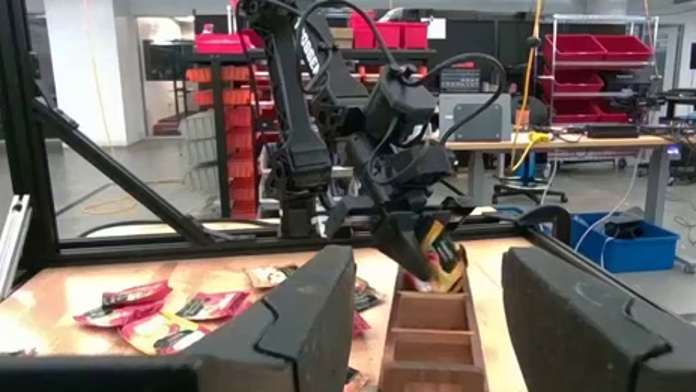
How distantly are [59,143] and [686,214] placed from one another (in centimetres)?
435.7

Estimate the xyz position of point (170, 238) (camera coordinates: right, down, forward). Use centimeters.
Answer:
(-27.2, 6.4, 77.1)

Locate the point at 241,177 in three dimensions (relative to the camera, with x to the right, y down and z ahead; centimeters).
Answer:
(-56.9, -9.9, 265.9)

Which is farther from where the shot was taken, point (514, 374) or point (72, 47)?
point (72, 47)

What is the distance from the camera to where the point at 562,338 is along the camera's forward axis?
0.247 ft

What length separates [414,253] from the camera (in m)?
0.508

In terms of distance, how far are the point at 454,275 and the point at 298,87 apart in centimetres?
37.5

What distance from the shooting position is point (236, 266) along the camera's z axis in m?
0.712

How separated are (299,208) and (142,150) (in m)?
4.775

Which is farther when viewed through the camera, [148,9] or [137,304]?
[148,9]

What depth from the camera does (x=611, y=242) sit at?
2.781 m

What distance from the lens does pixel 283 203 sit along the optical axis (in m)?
0.747

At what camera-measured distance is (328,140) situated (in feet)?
2.027

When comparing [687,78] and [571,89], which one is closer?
[571,89]

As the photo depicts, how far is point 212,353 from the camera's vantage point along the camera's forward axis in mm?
58

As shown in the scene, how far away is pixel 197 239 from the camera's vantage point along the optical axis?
0.748 meters

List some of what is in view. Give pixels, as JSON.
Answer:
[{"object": "tray", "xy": [432, 353]}]

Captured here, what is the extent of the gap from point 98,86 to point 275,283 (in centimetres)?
502.5
